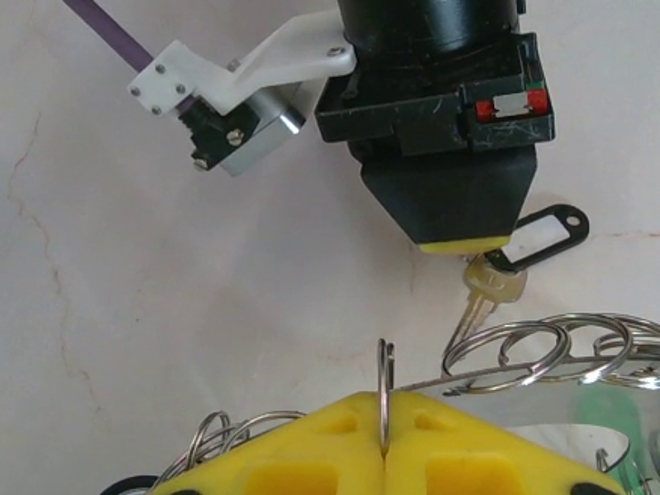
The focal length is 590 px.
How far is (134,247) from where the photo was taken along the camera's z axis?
307mm

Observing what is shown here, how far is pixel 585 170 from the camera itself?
266 millimetres

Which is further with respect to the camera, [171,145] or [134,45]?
[171,145]

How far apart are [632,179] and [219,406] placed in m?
0.21

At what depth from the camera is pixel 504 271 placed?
24.8 centimetres

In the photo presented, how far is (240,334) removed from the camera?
265 mm

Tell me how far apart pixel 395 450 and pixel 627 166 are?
0.24 m

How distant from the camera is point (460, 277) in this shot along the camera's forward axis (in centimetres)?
25.3

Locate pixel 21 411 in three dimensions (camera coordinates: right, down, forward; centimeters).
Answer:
(-13.3, 7.1, 27.1)

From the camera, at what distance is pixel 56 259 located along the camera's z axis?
0.32 meters

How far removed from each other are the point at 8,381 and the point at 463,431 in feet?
0.86

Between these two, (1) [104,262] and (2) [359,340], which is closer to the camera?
(2) [359,340]

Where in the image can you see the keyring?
(558,349)

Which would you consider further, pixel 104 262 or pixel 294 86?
pixel 104 262

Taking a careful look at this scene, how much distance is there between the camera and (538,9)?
0.33m

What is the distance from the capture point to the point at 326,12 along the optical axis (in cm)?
21.0

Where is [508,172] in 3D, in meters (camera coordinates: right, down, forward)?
(0.058, -0.025, 0.188)

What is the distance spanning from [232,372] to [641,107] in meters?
0.23
